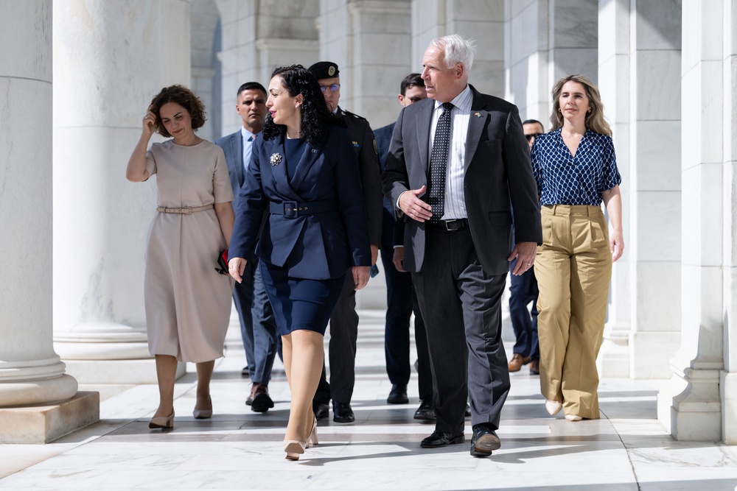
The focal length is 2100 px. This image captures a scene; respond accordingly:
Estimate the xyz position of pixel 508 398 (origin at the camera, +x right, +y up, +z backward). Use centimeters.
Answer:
(95, -104, -1421)

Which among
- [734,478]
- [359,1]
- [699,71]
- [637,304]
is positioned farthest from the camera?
[359,1]

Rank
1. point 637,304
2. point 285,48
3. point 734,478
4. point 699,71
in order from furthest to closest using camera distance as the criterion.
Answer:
point 285,48
point 637,304
point 699,71
point 734,478

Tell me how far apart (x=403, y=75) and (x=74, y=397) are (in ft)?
63.8

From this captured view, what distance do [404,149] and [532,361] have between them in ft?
21.1

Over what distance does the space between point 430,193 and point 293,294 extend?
3.06 ft

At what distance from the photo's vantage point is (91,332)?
15.5 metres

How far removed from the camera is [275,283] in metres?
10.4

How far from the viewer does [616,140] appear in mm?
16016

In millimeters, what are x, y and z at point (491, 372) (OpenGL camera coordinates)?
(604, -628, -10328)

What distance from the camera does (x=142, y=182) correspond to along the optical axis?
15.9 metres

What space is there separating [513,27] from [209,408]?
1001cm

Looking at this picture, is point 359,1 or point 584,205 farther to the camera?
point 359,1

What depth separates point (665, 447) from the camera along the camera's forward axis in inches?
422

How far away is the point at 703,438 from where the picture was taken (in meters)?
11.0

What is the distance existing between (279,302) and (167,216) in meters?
2.17

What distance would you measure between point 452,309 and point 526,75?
34.5 feet

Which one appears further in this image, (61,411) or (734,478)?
(61,411)

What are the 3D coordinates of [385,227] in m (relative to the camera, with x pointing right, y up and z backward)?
(0.11, 0.11, -13.20)

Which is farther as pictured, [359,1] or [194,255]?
[359,1]

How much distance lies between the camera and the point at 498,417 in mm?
10328

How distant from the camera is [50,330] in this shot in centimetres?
1188

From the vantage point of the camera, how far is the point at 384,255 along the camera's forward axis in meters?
13.6
